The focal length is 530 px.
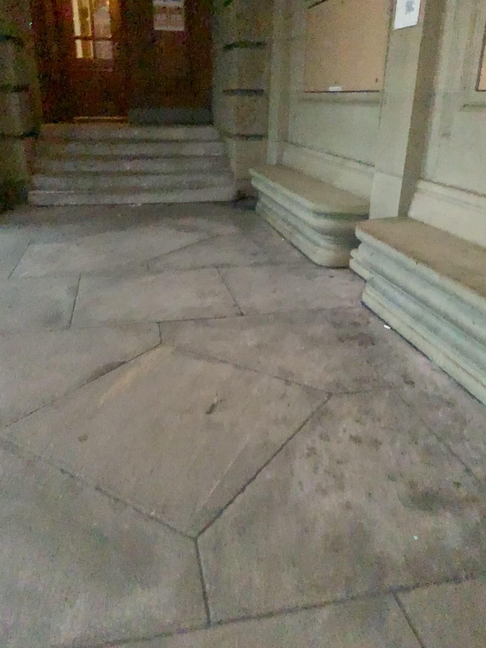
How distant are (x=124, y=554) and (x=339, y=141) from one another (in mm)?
4034

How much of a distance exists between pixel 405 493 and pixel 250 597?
65 centimetres

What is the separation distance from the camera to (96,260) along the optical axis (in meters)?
4.20

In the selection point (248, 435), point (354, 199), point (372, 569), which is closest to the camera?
point (372, 569)

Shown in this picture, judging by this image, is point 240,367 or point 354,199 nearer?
point 240,367

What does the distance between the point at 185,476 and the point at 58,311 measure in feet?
5.77

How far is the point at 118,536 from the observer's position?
5.21 feet

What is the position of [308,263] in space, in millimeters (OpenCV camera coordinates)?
(525, -422, 4203)

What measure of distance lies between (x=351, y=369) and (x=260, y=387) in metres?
0.47

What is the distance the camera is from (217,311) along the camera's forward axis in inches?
128

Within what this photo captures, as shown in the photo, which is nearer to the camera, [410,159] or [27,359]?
[27,359]

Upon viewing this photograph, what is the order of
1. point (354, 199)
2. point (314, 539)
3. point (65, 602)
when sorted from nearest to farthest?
point (65, 602) → point (314, 539) → point (354, 199)

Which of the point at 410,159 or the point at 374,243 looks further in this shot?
the point at 410,159

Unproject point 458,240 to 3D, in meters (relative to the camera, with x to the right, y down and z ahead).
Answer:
(1.18, -0.42, 2.91)

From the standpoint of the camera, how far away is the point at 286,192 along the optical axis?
15.8ft

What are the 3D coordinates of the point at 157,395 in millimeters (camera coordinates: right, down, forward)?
(-375, 344, 2361)

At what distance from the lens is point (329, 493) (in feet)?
5.79

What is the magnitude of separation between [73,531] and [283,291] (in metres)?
2.30

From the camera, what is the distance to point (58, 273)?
3.91 m

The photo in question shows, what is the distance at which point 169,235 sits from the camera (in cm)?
496

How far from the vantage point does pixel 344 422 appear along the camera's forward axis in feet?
7.08

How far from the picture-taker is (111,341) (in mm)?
2850

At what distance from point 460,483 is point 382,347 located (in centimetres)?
108
